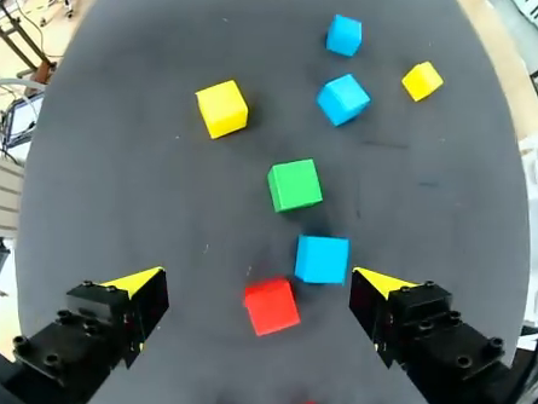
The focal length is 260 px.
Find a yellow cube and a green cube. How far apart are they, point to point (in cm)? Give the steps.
Yellow cube: pixel (224, 109), depth ≈ 17.7 cm
Green cube: pixel (293, 182), depth ≈ 16.9 cm
Gap in the image plane ≈ 7.1 cm
Depth gap = 17.7 - 16.9 = 0.8 cm
Distance = √(gap in the image plane² + depth gap²) = √(7.1² + 0.8²) = 7.1 cm
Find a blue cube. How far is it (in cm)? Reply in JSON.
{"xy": [323, 257], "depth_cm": 16.0}
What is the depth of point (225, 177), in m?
0.20
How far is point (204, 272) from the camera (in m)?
0.18
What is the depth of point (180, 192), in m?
0.19
